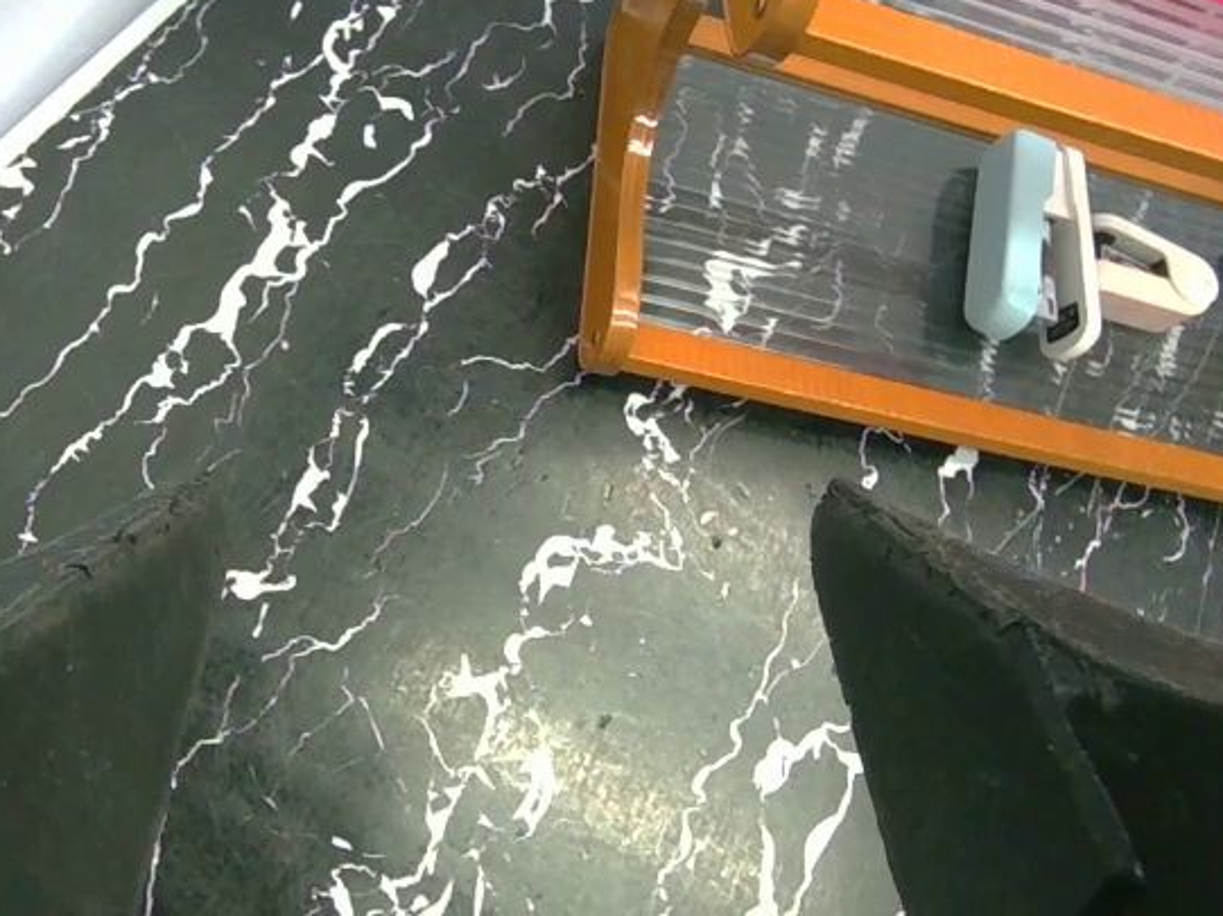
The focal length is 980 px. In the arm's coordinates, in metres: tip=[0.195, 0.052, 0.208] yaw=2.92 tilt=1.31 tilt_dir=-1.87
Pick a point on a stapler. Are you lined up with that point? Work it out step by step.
Stapler: at (1047, 247)
Going straight down, the gripper lands at: (361, 671)
Offset right in the picture ≈ 0.283 m
Offset up in the picture ≈ 0.185 m
Picture right, in the arm's axes = (cos(yaw), sin(yaw)) = (cos(2.92), sin(2.92)) = (-0.976, 0.220)
Picture up, in the arm's axes = (-sin(yaw), cos(yaw)) = (-0.220, -0.976)
Move = offset right × picture right + offset up × picture up = 0.283 × (-0.976, 0.220) + 0.185 × (-0.220, -0.976) = (-0.317, -0.118) m
Goal = tip + move = (0.195, 0.052) + (-0.317, -0.118) = (-0.122, -0.066) m
Distance to move = √((-0.317)² + (-0.118)²) = 0.338 m
Lined up (within 0.02 m)? 0.338 ≥ 0.02, so no
